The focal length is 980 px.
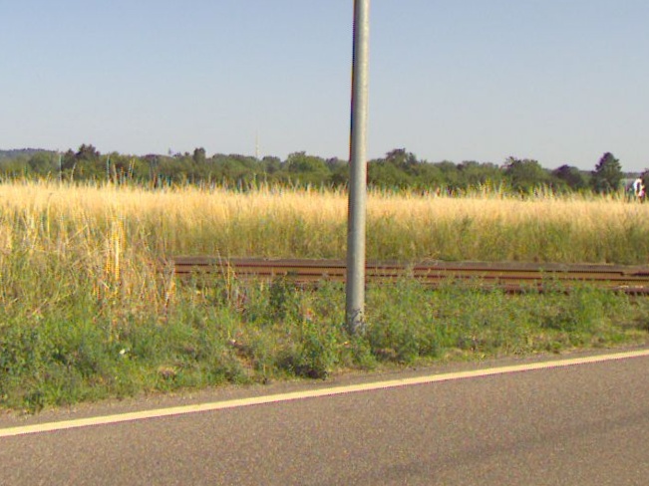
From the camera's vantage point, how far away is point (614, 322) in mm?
9543

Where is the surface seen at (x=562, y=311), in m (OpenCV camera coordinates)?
(2.08, 0.57, 9.62)

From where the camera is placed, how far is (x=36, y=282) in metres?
7.80

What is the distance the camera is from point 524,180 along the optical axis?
2098 centimetres

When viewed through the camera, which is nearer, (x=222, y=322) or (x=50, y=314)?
(x=50, y=314)

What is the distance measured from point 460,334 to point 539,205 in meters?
12.6

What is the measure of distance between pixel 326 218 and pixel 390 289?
346 inches

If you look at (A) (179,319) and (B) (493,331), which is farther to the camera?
(B) (493,331)

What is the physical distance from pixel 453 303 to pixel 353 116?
1.91 m

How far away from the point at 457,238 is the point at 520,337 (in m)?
9.87

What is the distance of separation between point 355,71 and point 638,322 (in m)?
3.55

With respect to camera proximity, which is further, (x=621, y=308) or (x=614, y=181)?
(x=614, y=181)

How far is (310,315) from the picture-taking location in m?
8.17

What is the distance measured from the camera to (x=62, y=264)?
7.97 meters

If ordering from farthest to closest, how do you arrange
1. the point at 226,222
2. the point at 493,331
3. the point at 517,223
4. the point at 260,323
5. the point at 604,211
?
1. the point at 604,211
2. the point at 517,223
3. the point at 226,222
4. the point at 493,331
5. the point at 260,323

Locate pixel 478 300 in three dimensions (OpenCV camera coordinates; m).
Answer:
(1.35, 0.49, 9.61)

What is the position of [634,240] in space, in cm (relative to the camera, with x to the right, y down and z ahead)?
(546, -10, 1944)

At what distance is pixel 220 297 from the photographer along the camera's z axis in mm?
8701

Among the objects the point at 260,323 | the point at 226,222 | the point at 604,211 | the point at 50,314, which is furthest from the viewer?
the point at 604,211

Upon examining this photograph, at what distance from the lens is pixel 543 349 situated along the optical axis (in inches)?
329

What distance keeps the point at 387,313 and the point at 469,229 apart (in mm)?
10898

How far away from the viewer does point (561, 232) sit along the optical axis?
1906 cm

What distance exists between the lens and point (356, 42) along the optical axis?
818 centimetres
